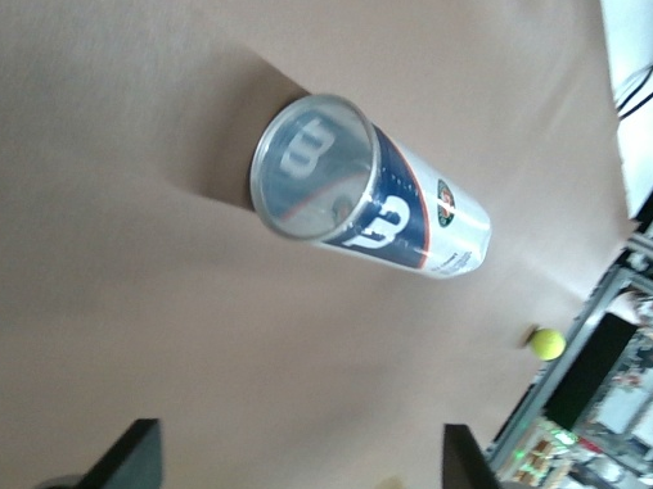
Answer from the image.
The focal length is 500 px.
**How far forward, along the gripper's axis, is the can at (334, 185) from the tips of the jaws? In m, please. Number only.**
0.106

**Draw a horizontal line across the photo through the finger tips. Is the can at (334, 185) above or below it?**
above

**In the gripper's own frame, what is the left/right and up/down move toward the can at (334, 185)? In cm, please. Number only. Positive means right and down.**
(1.0, -9.5)

